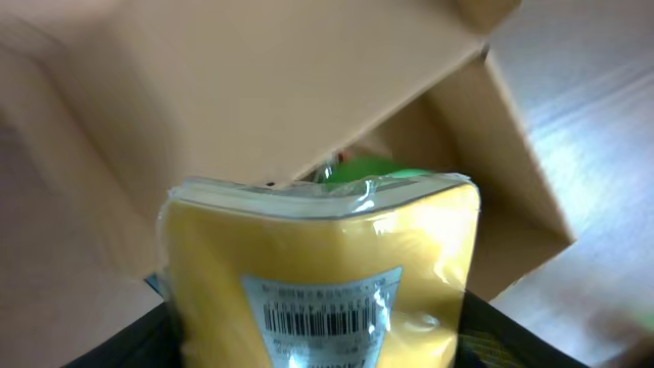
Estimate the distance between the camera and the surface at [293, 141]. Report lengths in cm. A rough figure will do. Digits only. 17
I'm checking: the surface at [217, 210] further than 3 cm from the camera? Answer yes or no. yes
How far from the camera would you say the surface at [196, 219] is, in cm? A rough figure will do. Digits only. 7
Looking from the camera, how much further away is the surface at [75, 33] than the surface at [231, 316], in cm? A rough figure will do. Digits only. 10
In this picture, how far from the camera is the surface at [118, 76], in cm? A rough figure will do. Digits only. 17
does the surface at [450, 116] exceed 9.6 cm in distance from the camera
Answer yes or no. yes
